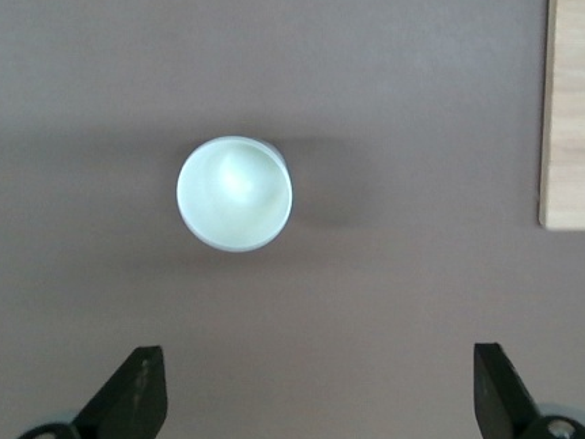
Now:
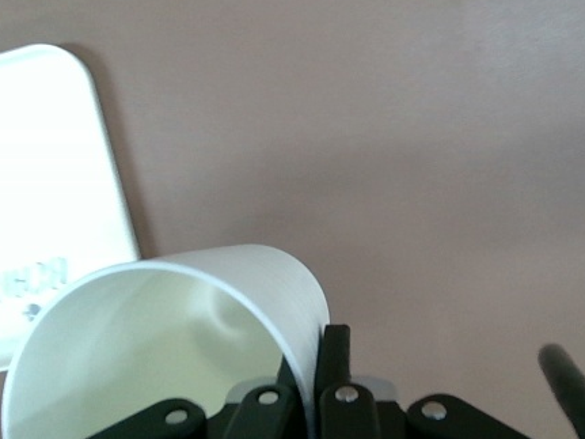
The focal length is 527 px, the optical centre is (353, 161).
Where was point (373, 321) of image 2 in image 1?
[40, 233]
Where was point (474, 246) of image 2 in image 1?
[135, 192]
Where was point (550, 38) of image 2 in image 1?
[231, 45]
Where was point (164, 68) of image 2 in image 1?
out of view
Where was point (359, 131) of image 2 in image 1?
[62, 74]
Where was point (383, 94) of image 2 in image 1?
[89, 50]
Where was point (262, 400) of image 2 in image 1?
on the gripper
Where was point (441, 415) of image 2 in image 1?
on the gripper
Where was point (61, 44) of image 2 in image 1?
out of view
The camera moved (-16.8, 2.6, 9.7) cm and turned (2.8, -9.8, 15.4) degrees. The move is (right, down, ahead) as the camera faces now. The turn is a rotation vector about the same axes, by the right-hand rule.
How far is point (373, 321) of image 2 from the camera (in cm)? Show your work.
Match in image 1: (40, 233)
Lens distortion: small
Corrected for the turn = (40, 233) rotated by (-2.8, 9.8, -15.4) degrees = (179, 317)
Parallax in x = 179 - 373 = -194 px
Pixels from centre = 179 - 353 = -174 px
Depth = (focal length * move right - pixels from centre * move ahead) / parallax = (527 * (-16.8) - (-174) * 9.7) / (-194) = (-8853.6 - (-1687.8)) / (-194) = -7165.8 / (-194) = 36.9 cm
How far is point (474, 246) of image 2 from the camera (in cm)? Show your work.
Match in image 1: (135, 192)
Lens distortion: small
Corrected for the turn = (135, 192) rotated by (-2.8, 9.8, -15.4) degrees = (251, 258)
Parallax in x = 251 - 474 = -223 px
Pixels from centre = 251 - 353 = -102 px
Depth = (focal length * move right - pixels from centre * move ahead) / parallax = (527 * (-16.8) - (-102) * 9.7) / (-223) = (-8853.6 - (-989.4)) / (-223) = -7864.2 / (-223) = 35.3 cm
